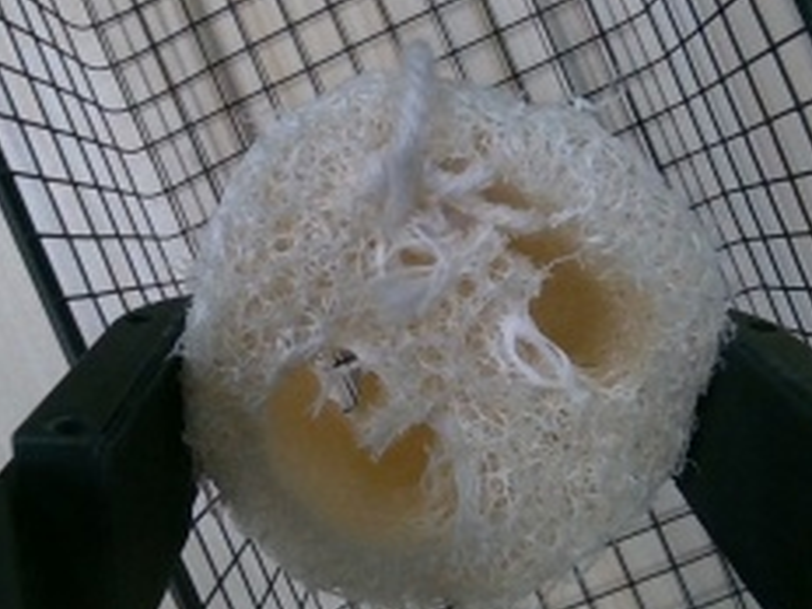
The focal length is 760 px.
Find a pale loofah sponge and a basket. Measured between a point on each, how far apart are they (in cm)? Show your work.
Pale loofah sponge: at (460, 313), depth ~ 7.0 cm
Basket: at (148, 1), depth ~ 21.8 cm
Offset across the image ~ 11.0 cm
Depth offset = 21.8 - 7.0 = 14.8 cm
Straight-line distance = sqrt(offset across the image**2 + depth offset**2) = sqrt(11.0**2 + 14.8**2) = 18.4 cm
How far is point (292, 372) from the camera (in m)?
0.072
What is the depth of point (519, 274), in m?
0.070
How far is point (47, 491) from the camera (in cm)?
6.5
